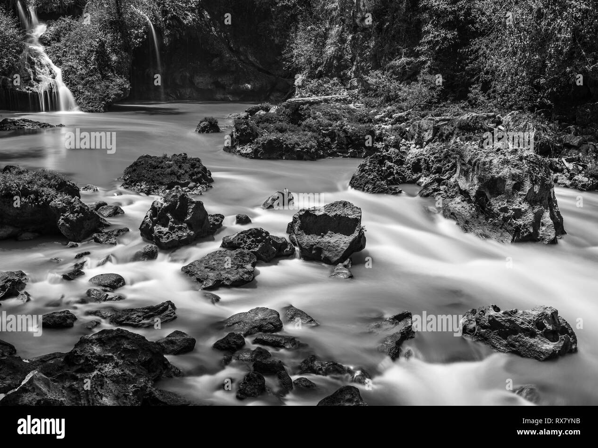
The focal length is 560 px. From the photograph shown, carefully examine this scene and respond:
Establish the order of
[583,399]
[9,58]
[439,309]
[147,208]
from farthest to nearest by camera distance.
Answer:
[9,58] → [147,208] → [439,309] → [583,399]

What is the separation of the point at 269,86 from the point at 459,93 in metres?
18.8

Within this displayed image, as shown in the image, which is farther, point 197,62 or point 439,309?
point 197,62

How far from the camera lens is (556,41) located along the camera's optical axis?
15.4 m

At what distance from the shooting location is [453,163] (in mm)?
12900

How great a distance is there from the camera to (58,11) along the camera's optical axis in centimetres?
2998

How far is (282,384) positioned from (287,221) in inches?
209

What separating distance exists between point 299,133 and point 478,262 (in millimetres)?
9104

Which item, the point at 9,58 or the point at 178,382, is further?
the point at 9,58

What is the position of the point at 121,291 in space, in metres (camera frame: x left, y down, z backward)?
(2.47, 0.95, -7.77)

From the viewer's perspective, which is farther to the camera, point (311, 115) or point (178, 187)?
point (311, 115)

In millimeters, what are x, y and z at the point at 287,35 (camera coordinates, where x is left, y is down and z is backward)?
(759, -12230, -36093)

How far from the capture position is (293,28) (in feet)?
116

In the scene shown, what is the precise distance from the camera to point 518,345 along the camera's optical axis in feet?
21.2

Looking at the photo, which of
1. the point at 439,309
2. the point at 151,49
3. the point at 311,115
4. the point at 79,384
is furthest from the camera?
the point at 151,49

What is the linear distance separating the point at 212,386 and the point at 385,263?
14.7ft

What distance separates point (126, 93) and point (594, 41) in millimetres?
22248

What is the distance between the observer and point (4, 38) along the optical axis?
23.1 m

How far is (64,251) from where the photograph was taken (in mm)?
8998

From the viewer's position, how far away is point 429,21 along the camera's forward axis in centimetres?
2177

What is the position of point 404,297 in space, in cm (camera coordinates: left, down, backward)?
(-151, 105, -799)

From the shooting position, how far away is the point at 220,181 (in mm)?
13359

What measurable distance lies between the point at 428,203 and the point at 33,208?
25.4 ft
